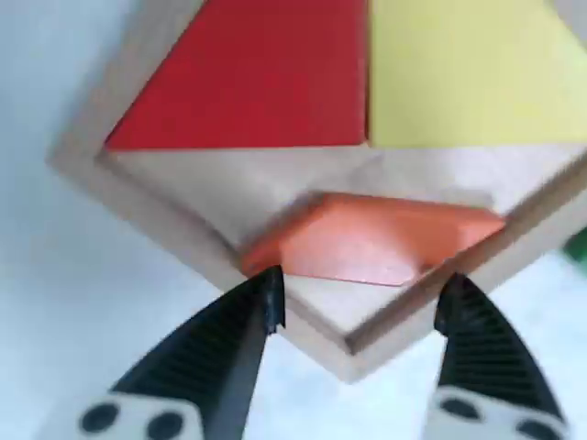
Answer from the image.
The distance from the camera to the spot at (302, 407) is 18.3 cm.
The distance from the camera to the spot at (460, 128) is 12.5 cm.
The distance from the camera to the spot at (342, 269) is 14.6 cm.
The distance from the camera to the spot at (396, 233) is 13.9 cm.
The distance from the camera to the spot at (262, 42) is 11.4 cm.
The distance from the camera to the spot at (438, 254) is 14.3 cm.
